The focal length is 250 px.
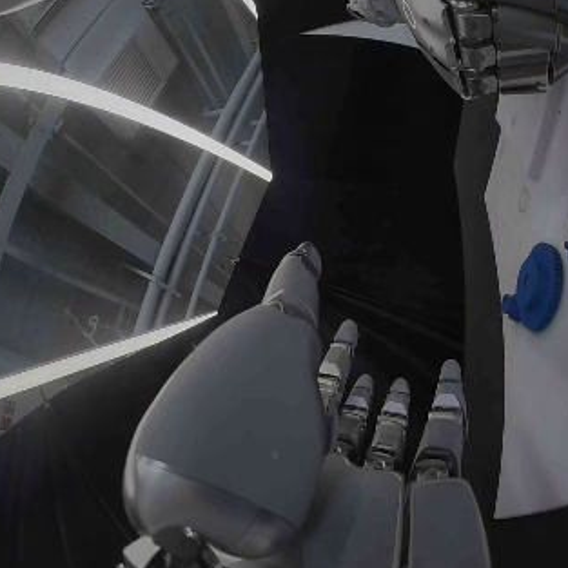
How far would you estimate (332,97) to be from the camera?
50.15 inches

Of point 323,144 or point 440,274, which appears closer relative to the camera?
point 440,274

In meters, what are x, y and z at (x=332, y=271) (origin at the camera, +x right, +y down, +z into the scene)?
(0.277, -0.059, 1.378)

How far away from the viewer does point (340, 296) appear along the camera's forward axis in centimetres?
126.9

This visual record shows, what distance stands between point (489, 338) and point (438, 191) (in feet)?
4.46

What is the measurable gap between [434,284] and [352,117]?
87.4cm

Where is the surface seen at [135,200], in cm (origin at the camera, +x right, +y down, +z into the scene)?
(-149.3, -69.4, 216.1)

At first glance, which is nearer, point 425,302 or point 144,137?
point 425,302

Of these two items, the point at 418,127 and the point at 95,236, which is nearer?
the point at 418,127

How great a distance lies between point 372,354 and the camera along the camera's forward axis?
991 mm

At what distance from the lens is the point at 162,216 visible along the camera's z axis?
2.43 metres

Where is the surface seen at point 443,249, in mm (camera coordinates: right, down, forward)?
(850, -155, 1153)

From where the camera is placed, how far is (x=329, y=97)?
50.48 inches

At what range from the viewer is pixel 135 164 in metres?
2.08

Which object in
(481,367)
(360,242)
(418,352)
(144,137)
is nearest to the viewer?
(481,367)

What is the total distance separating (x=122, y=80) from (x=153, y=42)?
48.9cm

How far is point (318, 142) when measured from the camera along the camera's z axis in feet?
5.04

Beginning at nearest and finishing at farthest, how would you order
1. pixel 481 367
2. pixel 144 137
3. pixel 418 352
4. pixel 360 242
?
pixel 481 367 → pixel 418 352 → pixel 360 242 → pixel 144 137

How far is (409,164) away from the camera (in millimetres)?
1300

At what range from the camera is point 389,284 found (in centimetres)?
120.2

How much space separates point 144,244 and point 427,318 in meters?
2.56

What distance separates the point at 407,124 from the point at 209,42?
2.31 metres

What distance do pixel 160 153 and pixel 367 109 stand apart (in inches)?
81.81
